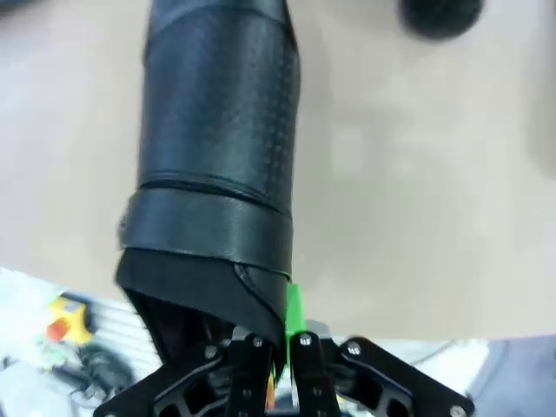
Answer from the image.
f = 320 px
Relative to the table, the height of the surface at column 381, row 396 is 210 millimeters.
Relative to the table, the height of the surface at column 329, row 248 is 0 millimeters.
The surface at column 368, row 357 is 201 millimeters above the table.
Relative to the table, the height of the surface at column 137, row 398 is 227 millimeters.
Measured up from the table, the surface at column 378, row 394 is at 210 millimeters.
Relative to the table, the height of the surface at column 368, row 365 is 205 millimeters.
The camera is 279 millimeters above the table.
